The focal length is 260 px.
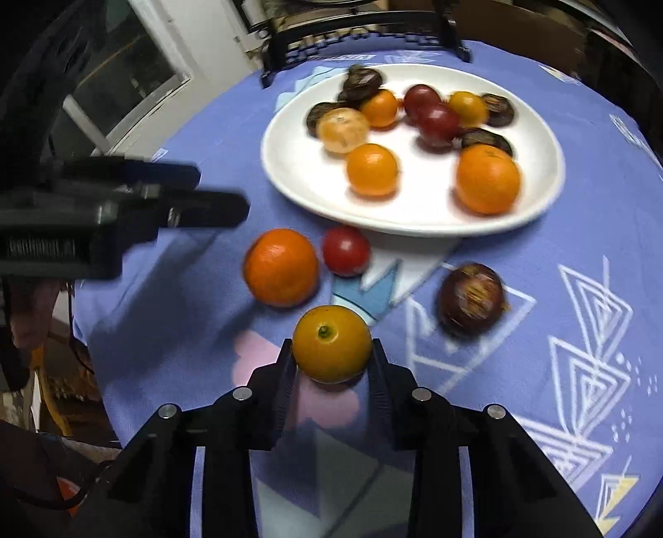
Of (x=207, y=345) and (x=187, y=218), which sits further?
(x=207, y=345)

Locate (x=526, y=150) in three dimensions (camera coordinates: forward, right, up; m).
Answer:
(0.149, 0.164, 0.112)

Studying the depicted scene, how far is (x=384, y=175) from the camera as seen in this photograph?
0.476 feet

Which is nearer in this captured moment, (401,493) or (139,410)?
(401,493)

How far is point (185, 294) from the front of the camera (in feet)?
0.602

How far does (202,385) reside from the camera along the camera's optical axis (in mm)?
146

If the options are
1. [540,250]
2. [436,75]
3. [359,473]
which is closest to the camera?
[359,473]

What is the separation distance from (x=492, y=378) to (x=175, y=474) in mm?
144

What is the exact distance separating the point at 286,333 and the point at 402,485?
11.1 centimetres

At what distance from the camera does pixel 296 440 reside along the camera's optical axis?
121 millimetres

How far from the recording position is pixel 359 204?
0.553ft

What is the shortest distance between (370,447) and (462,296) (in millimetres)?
91

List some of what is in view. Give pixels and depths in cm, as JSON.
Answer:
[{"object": "red tomato", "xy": [346, 250], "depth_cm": 13.8}, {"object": "dark brown fruit", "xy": [473, 300], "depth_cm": 11.2}, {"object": "yellow-orange citrus", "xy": [331, 343], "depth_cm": 9.8}, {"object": "big orange", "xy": [281, 266], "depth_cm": 12.6}]

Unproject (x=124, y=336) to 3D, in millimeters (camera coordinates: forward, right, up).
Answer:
(183, -203, -53)

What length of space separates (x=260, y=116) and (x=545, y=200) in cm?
34.2

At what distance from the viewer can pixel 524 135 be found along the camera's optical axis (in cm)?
15.3

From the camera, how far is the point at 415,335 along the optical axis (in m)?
0.132

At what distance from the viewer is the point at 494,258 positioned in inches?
5.40
